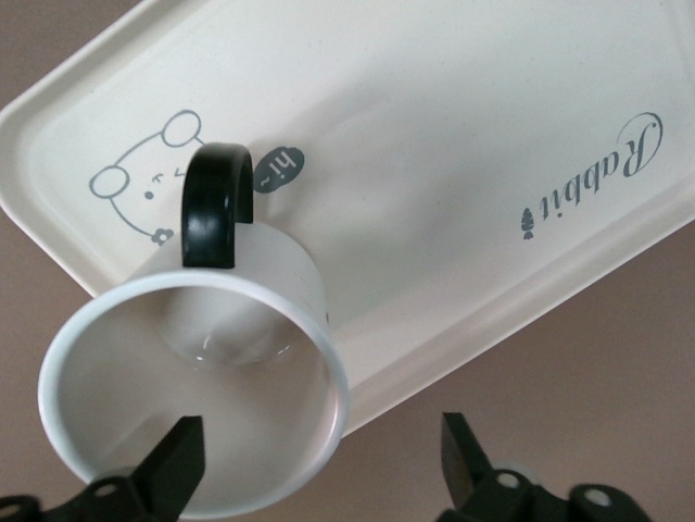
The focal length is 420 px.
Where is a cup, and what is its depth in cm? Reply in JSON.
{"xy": [228, 345], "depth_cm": 21.6}
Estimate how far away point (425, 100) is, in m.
0.19
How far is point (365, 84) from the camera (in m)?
0.19
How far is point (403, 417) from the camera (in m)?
0.25
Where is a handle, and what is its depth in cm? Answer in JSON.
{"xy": [218, 184], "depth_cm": 12.9}
